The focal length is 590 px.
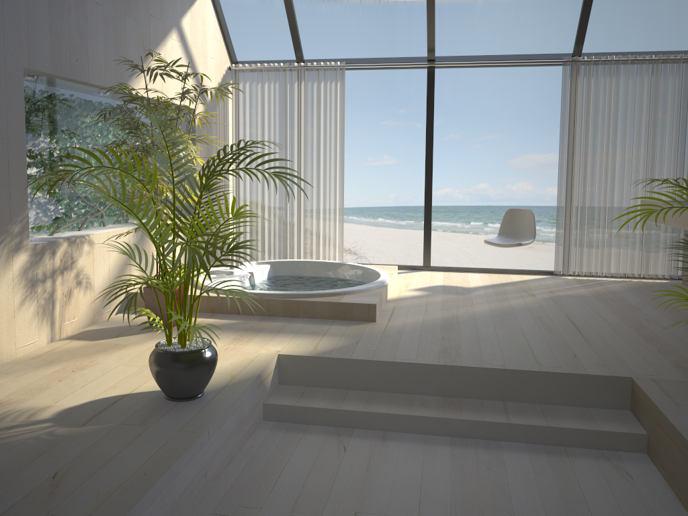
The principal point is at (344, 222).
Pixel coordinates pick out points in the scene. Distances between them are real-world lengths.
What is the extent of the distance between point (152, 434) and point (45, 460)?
14.7 inches

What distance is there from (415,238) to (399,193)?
131cm

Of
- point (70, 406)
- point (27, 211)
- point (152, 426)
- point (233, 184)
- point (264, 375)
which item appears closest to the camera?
point (152, 426)

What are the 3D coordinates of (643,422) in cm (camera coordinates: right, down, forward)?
(140, 94, 279)

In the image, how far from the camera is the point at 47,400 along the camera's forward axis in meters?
2.60

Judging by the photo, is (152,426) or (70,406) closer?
(152,426)

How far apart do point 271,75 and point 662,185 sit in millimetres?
3926

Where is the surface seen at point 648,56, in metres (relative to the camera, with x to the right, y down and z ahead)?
(2.81, -1.53, 5.49)

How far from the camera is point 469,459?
8.71 feet

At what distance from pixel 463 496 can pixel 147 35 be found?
3842 millimetres

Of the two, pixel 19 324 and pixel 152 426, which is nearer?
pixel 152 426

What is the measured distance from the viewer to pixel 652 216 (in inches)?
204

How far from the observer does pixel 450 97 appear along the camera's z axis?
15.9 meters

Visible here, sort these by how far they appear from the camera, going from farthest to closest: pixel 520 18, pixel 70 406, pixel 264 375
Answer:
pixel 520 18
pixel 264 375
pixel 70 406

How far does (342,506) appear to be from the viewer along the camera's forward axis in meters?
2.27

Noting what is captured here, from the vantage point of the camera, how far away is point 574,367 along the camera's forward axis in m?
3.11

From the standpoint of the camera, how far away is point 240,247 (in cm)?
280

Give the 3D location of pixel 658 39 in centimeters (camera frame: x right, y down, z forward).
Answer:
(754, -437, 1425)

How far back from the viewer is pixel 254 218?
6297 mm

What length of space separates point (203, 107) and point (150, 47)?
1.04m

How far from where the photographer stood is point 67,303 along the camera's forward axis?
364 cm

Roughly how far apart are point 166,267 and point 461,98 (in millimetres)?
14254

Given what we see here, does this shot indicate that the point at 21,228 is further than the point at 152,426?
Yes
